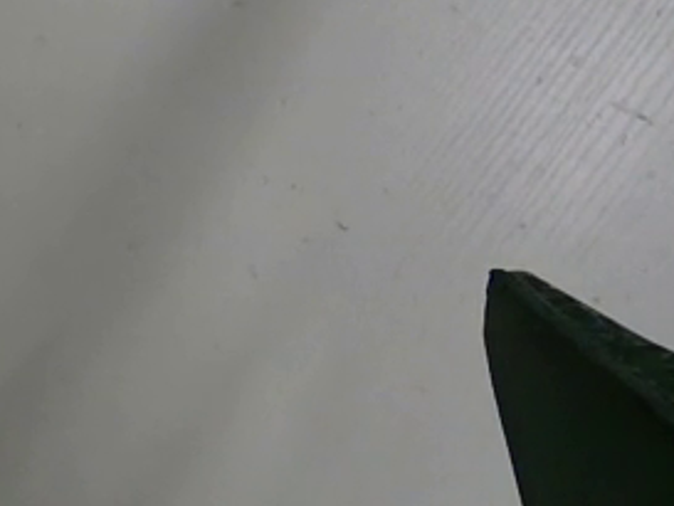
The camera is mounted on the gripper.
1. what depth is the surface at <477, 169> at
0.288 meters
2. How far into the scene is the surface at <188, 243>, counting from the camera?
0.313 meters
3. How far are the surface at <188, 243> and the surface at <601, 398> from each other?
0.221 meters
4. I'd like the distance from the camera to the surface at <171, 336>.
0.308 meters
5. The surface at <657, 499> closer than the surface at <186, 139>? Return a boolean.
True
